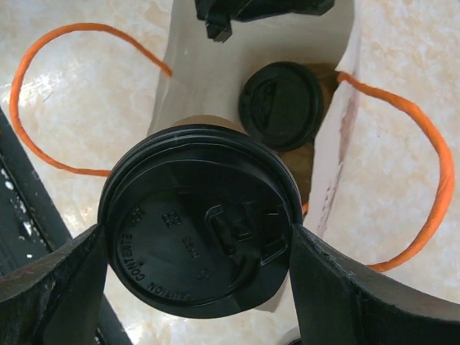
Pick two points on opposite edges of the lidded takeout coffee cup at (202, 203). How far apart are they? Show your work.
Real span ≈ 8.3 cm
Edge pixels: (173, 315), (222, 127)
Apparent span = √((222 - 173)² + (315 - 127)²) = 194 px
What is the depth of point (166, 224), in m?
0.138
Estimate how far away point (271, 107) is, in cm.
36.8
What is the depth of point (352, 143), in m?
0.530
